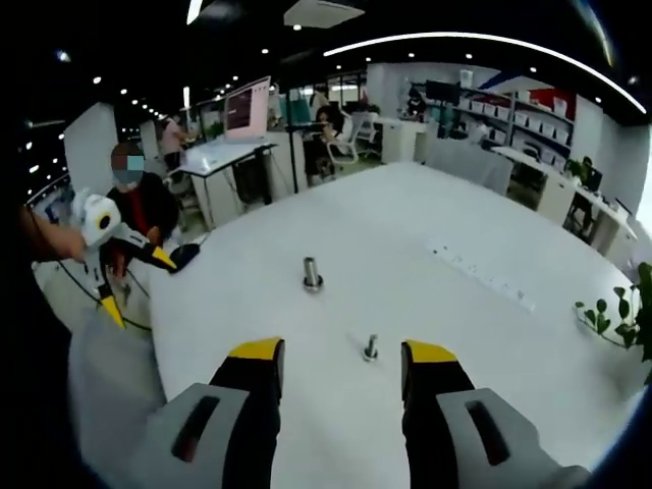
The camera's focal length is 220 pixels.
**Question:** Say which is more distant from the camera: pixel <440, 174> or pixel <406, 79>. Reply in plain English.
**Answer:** Comparing how far pixel <440, 174> and pixel <406, 79> are from the camera, the farther is pixel <406, 79>.

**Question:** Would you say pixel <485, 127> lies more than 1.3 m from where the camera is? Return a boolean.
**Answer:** True

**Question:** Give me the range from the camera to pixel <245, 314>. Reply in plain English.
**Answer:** The camera sees pixel <245, 314> at a depth of 0.34 m.

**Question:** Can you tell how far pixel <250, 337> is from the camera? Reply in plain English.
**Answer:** Measured from the camera, pixel <250, 337> is 0.30 m away.

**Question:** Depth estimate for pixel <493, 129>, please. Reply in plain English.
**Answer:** The estimated depth of pixel <493, 129> from the camera is 2.55 m.

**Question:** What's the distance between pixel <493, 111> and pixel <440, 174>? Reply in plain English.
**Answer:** The distance from pixel <493, 111> to pixel <440, 174> is 3.46 m.

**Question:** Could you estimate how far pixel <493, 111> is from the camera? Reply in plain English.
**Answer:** From where the picture was taken, pixel <493, 111> is about 2.40 m away.

